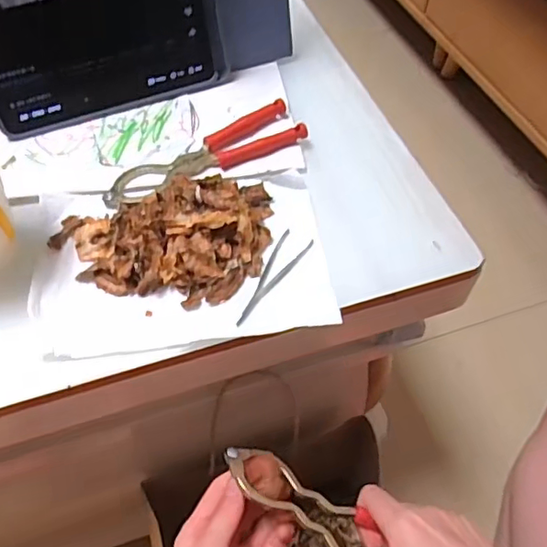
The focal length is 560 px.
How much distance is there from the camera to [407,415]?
33.95 inches

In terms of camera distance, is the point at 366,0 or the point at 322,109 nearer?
the point at 322,109

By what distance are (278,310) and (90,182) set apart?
0.586 ft

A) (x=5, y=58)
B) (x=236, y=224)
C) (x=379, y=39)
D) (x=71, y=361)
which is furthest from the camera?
(x=379, y=39)

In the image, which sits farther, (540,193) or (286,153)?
(540,193)

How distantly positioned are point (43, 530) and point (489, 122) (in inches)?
44.15

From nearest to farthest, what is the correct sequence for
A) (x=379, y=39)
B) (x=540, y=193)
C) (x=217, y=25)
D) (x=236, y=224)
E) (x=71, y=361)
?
1. (x=71, y=361)
2. (x=236, y=224)
3. (x=217, y=25)
4. (x=540, y=193)
5. (x=379, y=39)

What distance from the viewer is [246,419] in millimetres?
457

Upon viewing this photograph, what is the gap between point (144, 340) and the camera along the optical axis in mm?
342

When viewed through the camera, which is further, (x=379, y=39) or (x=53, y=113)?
(x=379, y=39)

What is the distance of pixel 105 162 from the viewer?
0.429 meters

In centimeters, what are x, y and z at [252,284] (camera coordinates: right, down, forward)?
(-1.3, 0.7, 36.1)

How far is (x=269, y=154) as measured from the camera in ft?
1.418

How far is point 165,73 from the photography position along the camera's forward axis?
0.460 metres

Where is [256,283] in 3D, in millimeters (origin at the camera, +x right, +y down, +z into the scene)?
(-11, 6, 361)

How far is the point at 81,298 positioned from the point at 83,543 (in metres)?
0.514

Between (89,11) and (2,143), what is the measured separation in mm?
124

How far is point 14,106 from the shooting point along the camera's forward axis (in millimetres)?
429

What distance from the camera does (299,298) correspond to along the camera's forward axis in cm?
35.7

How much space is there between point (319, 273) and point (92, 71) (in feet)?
0.797

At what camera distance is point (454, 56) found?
3.858 feet

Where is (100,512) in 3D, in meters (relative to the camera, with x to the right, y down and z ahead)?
(-0.228, 0.316, 0.738)

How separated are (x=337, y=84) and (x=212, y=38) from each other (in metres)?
0.114
